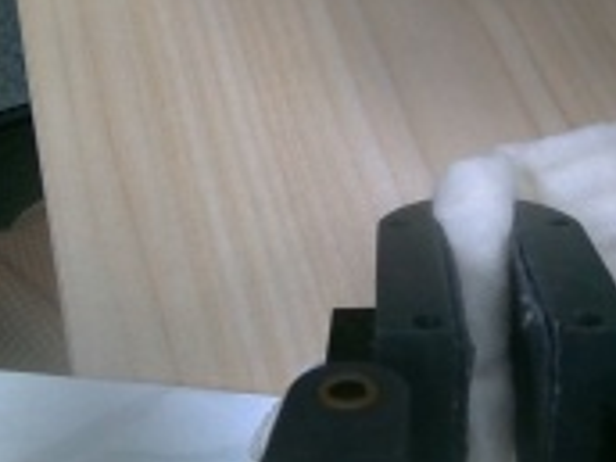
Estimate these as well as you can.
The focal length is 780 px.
point 599,123 depth beyond point 295,427: 2.3 in
point 130,324 depth beyond point 535,263: 1.8 in
depth at point 59,145: 5.9 in
true distance point 599,123 to point 148,345: 3.2 in
point 535,263 ↔ point 295,427 distance: 1.4 in
point 155,270 range from camera: 5.2 in
